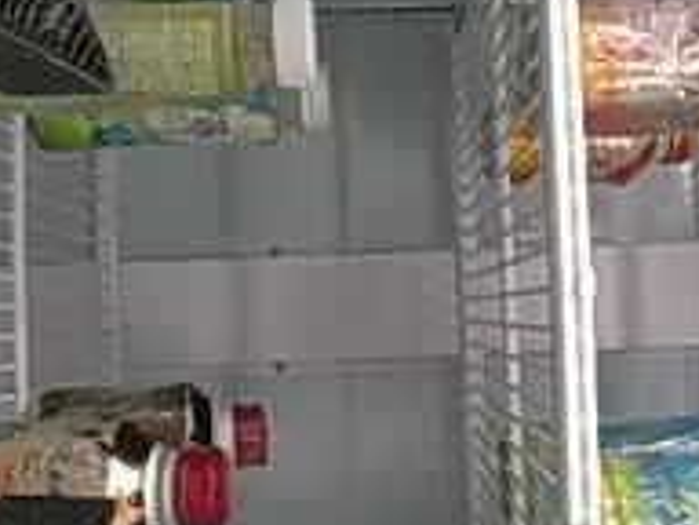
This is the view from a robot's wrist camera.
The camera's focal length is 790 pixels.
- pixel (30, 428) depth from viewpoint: 36.0 centimetres
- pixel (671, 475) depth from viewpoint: 34.4 centimetres
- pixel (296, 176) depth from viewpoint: 65.8 centimetres
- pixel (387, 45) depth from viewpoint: 65.7 centimetres
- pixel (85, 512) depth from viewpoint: 17.0 centimetres
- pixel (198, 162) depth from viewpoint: 66.0 centimetres
